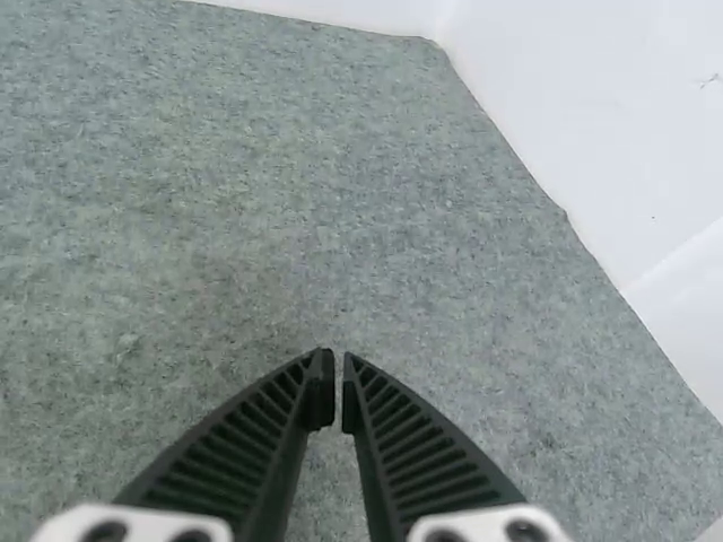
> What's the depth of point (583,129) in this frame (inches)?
21.2
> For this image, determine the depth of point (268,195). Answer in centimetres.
39.6
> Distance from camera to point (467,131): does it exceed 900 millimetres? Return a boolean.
false
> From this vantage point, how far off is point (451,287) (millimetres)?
423
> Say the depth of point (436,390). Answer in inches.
14.0
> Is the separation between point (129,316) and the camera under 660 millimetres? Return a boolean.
true
